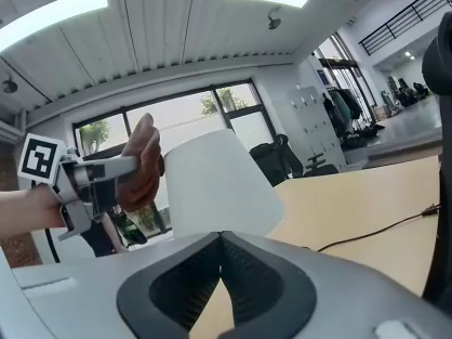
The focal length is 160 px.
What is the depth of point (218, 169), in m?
0.233
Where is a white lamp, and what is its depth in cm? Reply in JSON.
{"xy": [220, 190], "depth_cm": 22.2}
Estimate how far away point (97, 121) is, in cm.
224.6
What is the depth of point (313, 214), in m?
0.534
